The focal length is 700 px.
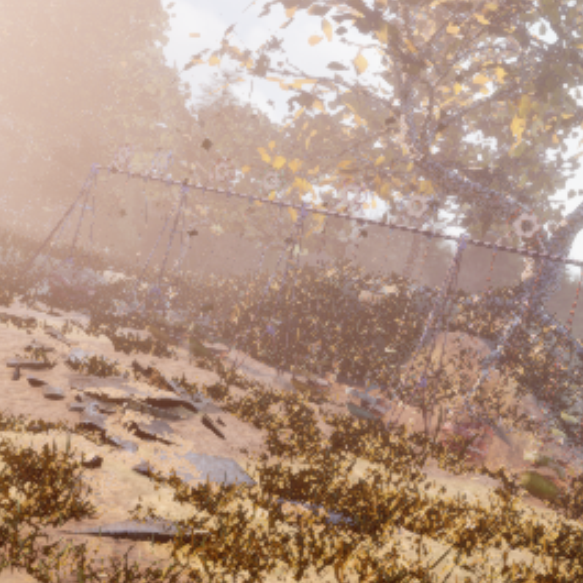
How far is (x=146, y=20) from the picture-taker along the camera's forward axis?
68.7 meters

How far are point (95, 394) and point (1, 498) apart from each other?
268 inches

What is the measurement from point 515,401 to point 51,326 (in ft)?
54.5

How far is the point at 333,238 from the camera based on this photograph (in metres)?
68.5

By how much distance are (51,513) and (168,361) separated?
46.6 feet

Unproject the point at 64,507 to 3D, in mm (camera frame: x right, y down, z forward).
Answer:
(-2488, 2351, 7600)

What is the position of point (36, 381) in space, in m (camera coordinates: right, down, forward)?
(-5.26, 1.85, 14.24)

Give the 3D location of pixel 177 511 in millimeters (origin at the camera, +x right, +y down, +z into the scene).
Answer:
(-1494, 2831, 9026)

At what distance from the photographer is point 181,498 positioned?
369 inches

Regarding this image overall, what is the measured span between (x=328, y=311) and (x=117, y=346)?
11.5 meters

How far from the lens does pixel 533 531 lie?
11.4m

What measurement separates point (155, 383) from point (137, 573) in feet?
33.6

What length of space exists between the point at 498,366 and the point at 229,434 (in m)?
16.0

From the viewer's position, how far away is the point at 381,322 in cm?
3051

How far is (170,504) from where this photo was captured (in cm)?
918

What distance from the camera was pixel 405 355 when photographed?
29.4 meters

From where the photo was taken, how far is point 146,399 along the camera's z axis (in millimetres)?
15033

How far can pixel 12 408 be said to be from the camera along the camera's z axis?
1234 cm
